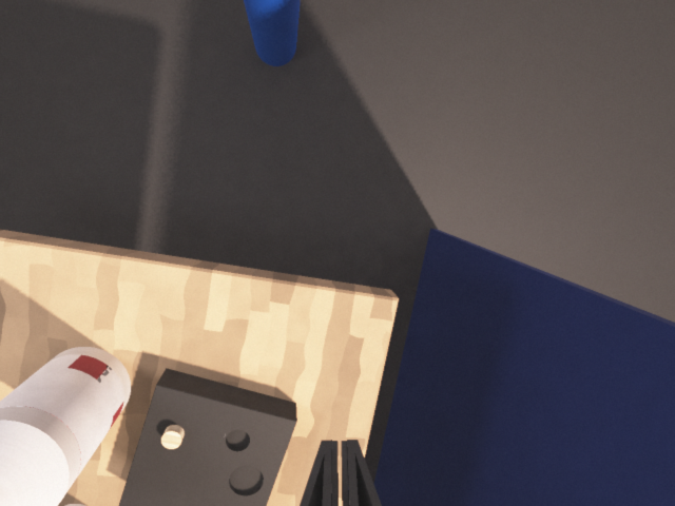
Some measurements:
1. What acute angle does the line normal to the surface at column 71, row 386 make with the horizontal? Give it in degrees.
~0°.
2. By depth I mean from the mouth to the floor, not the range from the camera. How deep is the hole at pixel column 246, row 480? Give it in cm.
~0.5cm.
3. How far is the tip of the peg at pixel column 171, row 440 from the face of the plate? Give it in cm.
~0.9cm.
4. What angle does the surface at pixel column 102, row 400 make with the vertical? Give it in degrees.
~0°.
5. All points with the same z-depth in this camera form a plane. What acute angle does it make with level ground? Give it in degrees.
~12°.
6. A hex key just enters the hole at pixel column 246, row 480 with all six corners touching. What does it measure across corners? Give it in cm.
~2.6cm.
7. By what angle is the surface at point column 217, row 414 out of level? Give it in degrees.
~0°.
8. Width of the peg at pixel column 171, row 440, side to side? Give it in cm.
~1.4cm.
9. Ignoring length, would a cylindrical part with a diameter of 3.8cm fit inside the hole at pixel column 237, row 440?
No.
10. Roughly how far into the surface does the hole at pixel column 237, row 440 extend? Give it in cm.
~0.6cm.
